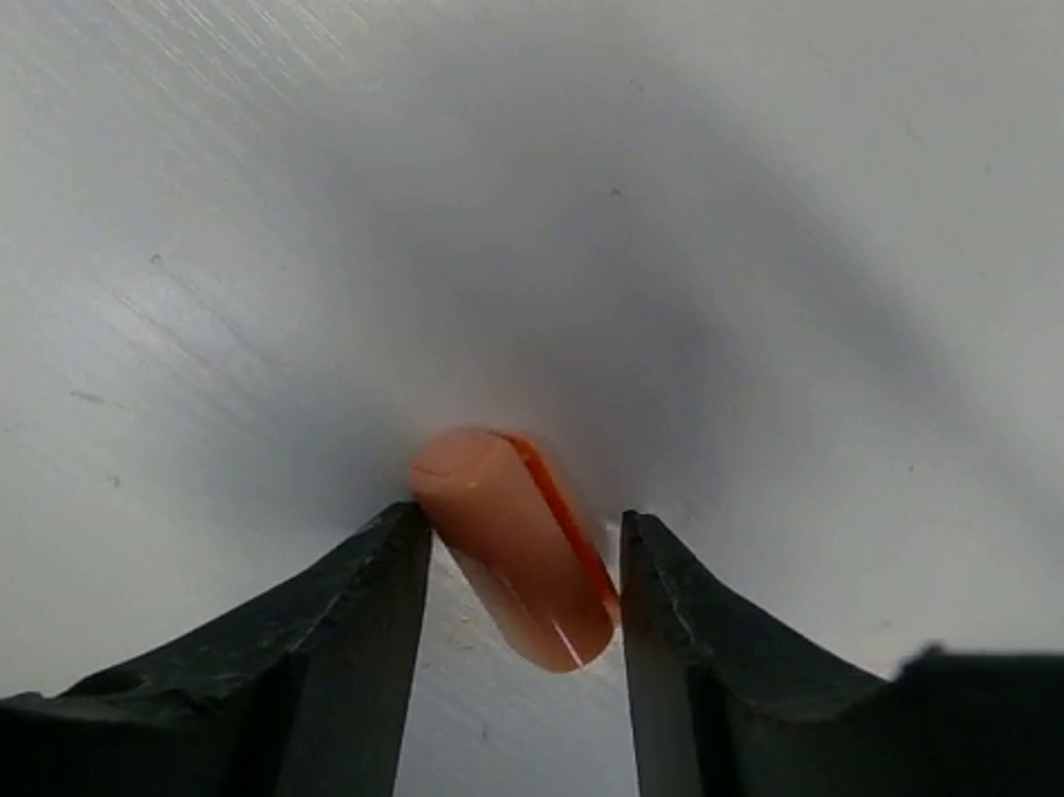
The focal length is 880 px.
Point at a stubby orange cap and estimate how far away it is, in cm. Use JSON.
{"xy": [515, 546], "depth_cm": 13.7}
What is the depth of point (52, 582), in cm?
14.8
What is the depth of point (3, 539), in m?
0.144
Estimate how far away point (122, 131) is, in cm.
12.2
